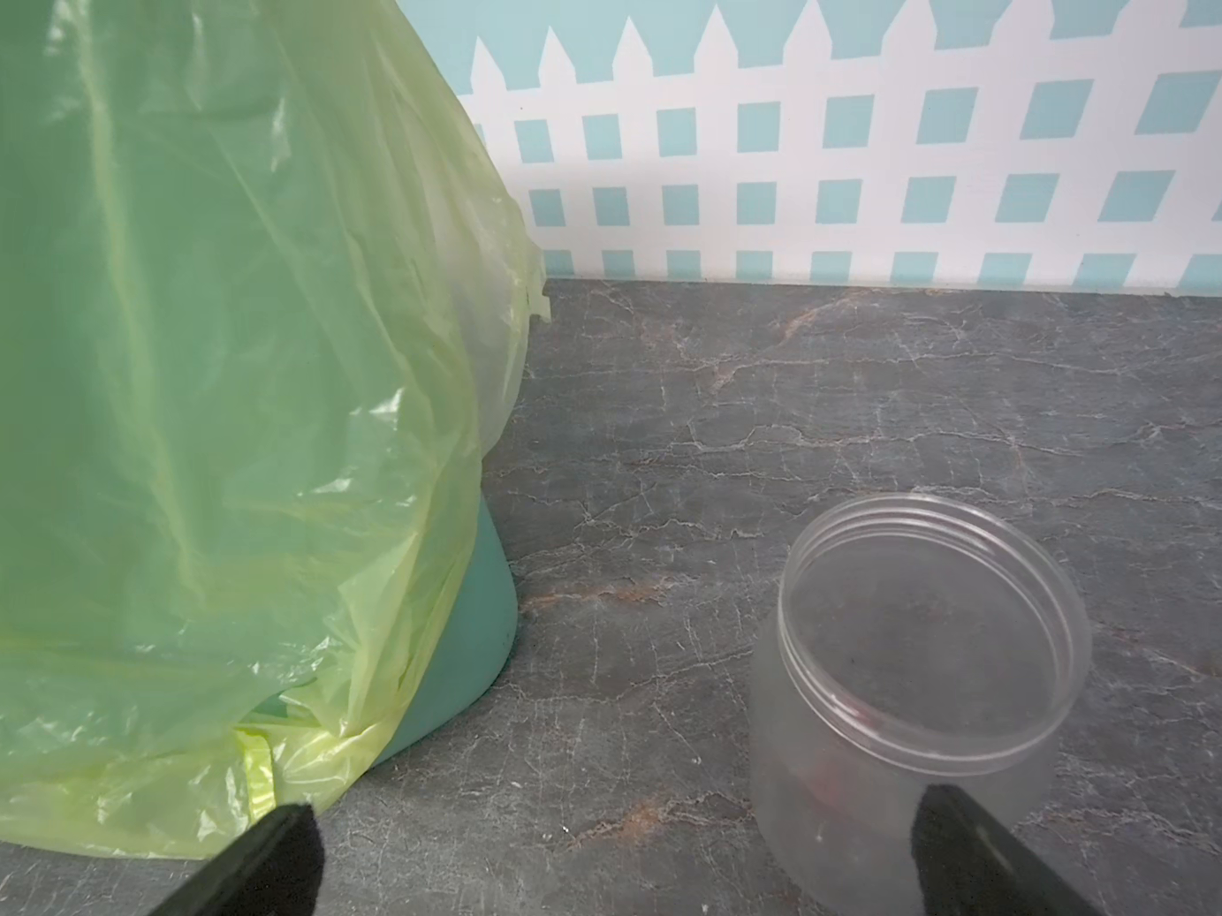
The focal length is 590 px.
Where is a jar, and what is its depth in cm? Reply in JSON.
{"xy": [861, 712], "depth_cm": 12.3}
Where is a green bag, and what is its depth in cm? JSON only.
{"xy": [154, 262], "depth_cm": 10.9}
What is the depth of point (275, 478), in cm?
14.0
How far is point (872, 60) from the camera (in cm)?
38.5
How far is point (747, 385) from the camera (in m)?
0.390
